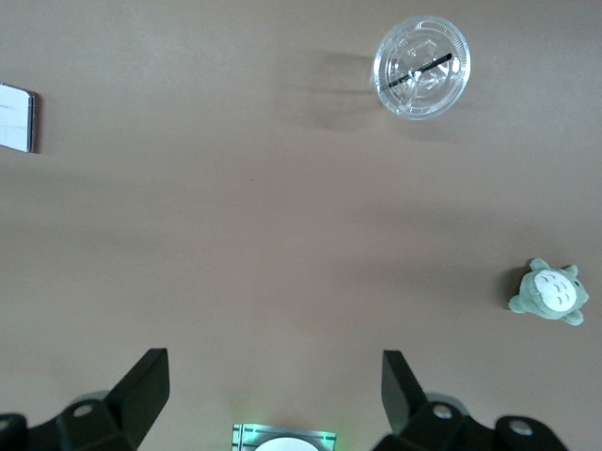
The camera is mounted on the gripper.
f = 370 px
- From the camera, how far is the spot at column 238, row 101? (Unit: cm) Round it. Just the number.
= 51
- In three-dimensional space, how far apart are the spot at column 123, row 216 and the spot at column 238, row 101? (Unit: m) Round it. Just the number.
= 0.25
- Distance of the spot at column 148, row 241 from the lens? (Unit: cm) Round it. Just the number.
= 58
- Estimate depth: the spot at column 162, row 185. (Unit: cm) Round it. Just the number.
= 55
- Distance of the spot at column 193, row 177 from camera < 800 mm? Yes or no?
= Yes
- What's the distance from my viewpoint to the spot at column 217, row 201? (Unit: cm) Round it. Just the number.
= 56
